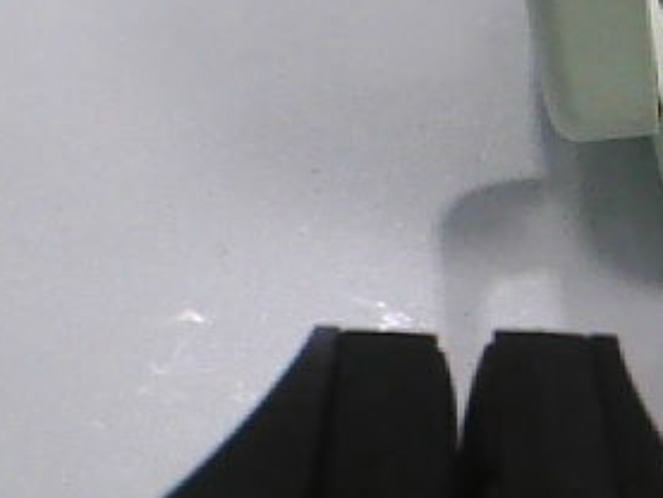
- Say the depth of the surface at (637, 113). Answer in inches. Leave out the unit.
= 12.7
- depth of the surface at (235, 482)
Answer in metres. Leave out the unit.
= 0.091
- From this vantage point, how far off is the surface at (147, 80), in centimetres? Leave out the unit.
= 52.0
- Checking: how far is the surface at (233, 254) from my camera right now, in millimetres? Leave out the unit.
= 450
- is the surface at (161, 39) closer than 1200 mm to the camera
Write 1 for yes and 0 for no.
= 1
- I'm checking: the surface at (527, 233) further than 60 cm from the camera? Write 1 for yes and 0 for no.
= 0
